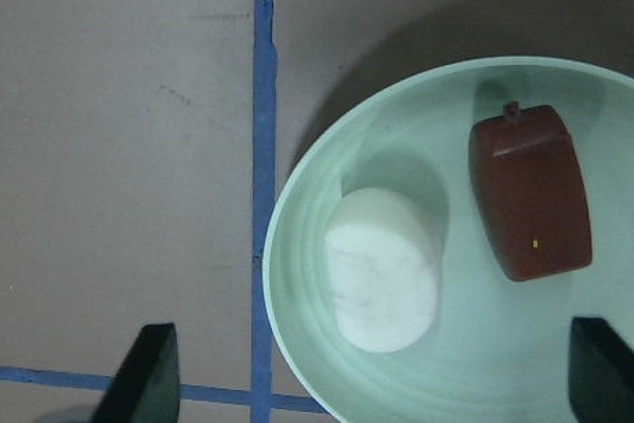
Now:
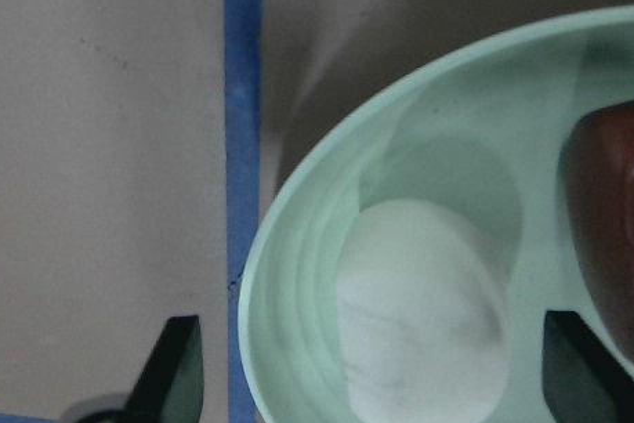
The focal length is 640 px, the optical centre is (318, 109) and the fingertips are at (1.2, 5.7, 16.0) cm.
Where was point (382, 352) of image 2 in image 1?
[356, 281]
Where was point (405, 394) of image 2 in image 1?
[372, 311]
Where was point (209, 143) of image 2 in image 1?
[242, 154]
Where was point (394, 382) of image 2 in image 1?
[365, 302]
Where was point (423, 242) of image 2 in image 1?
[381, 209]
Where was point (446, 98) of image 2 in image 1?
[393, 118]
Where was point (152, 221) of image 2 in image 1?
[201, 211]
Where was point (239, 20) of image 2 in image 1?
[263, 72]
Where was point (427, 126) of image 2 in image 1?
[383, 137]
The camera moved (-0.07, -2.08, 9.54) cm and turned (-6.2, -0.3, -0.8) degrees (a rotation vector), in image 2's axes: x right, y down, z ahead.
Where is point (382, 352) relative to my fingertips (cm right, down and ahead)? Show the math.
Match in image 1: (356, 281)
Lens distortion: small
Without the rotation = (356, 281) rotated by (6.2, 0.3, 0.8) degrees = (357, 209)
Shift in y = 209 - 352 = -143 px
Pixels from centre = 209 - 109 = 100 px
Depth = (focal length * move down - pixels from centre * move ahead) / shift = (640 * (-2.08) - 100 * 9.54) / (-143) = (-1331.2 - 954) / (-143) = -2285.2 / (-143) = 16.0 cm
Right of the camera = (x - centre x) * depth / focal length = (382 - 318) * 16.0 / 640 = 1.6 cm
Down from the camera = (y - centre y) * depth / focal length = (352 - 109) * 16.0 / 640 = 6.1 cm
Offset = (right, down, depth) - fingertips = (1.6, 6.1, 16.0) - (1.2, 5.7, 16.0) = (0.4, 0.4, 0.0) cm
Is that point where the fingertips would close? yes
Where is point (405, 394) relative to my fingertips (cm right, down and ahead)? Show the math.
Match in image 1: (372, 311)
Lens distortion: small
Without the rotation = (372, 311) rotated by (6.2, 0.3, 0.8) degrees = (372, 238)
Shift in y = 238 - 394 = -156 px
Pixels from centre = 238 - 109 = 129 px
Depth = (focal length * move down - pixels from centre * move ahead) / shift = (640 * (-2.08) - 129 * 9.54) / (-156) = (-1331.2 - 1230.66) / (-156) = -2561.86 / (-156) = 16.4 cm
Right of the camera = (x - centre x) * depth / focal length = (405 - 318) * 16.4 / 640 = 2.2 cm
Down from the camera = (y - centre y) * depth / focal length = (394 - 109) * 16.4 / 640 = 7.3 cm
Offset = (right, down, depth) - fingertips = (2.2, 7.3, 16.4) - (1.2, 5.7, 16.0) = (1.0, 1.6, 0.4) cm
Is that point where the fingertips would close? maybe
